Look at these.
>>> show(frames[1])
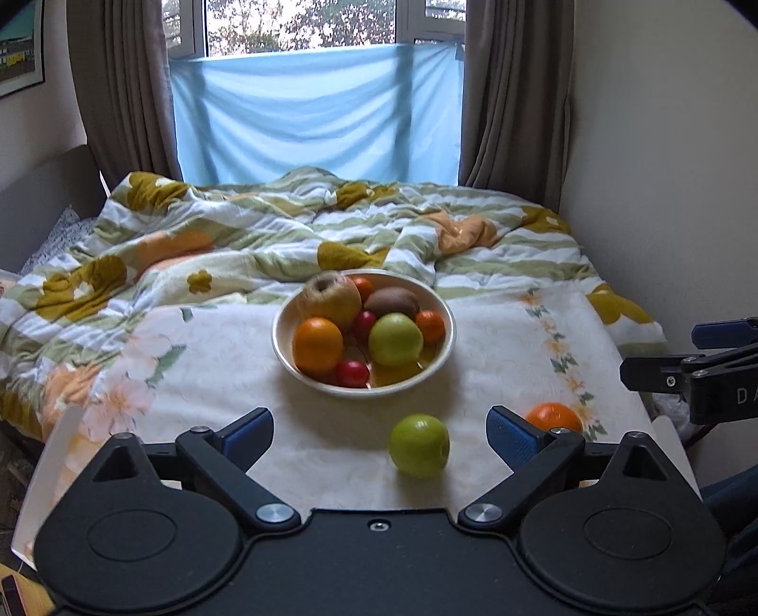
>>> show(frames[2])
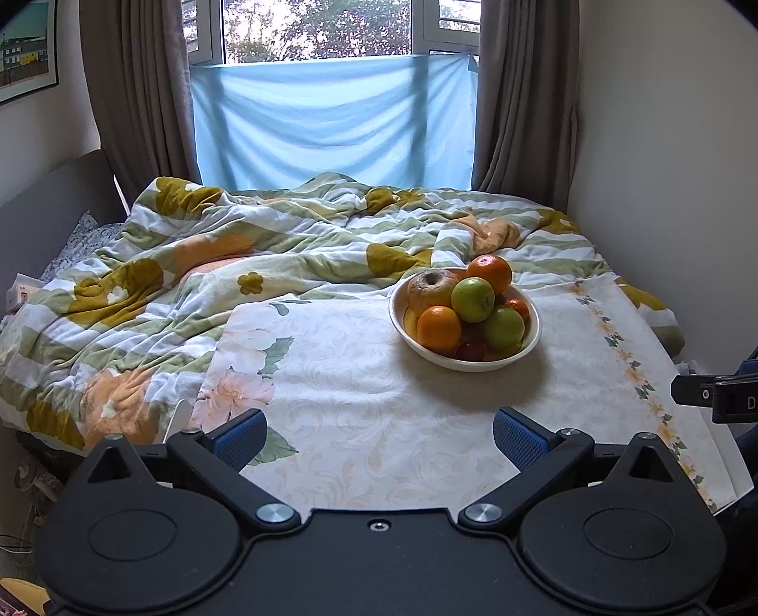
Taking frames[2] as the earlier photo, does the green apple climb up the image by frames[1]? no
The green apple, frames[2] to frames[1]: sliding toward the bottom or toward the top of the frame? toward the bottom
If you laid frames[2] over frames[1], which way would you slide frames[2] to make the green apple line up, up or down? down
